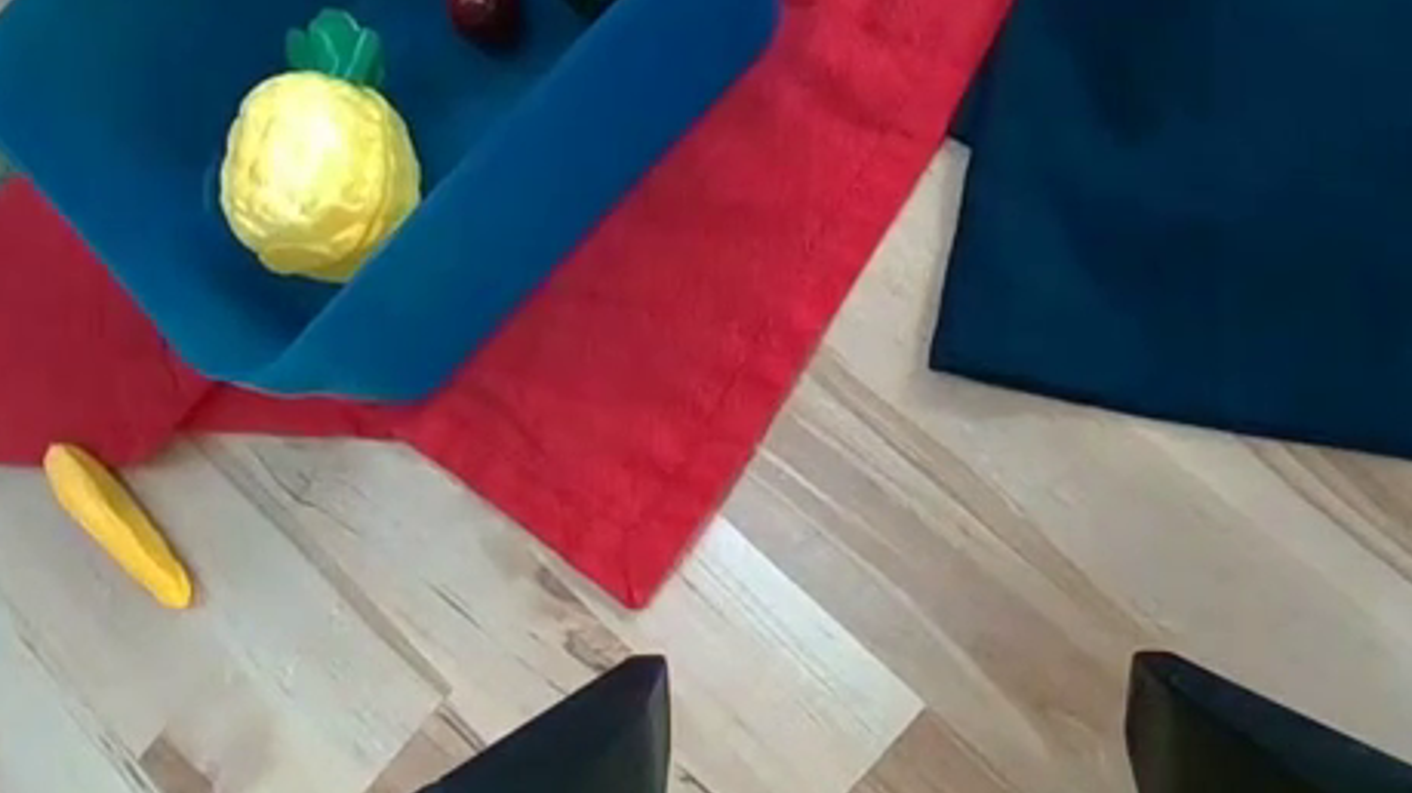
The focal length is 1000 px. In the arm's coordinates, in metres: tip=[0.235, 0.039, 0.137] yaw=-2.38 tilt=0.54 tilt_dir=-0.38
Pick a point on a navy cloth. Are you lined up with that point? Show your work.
Navy cloth: pixel (1355, 182)
Where the gripper would land: (1005, 673)
Gap right in the image ≈ 0.088 m
Gap up in the image ≈ 0.120 m
Image right, in the arm's axes = (cos(yaw), sin(yaw)) = (cos(-2.38), sin(-2.38)) = (-0.724, -0.690)
Image up, in the arm's axes = (-sin(yaw), cos(yaw)) = (0.690, -0.724)
Move = gap right · image right + gap up · image up = 0.088 · (-0.724, -0.690) + 0.120 · (0.690, -0.724) = (0.019, -0.148) m
Target = tip + move = (0.235, 0.039) + (0.019, -0.148) = (0.254, -0.109) m
Length of the move = √(0.019² + (-0.148)²) = 0.149 m
Lined up (within 0.02 m)? 0.149 ≥ 0.02, so no
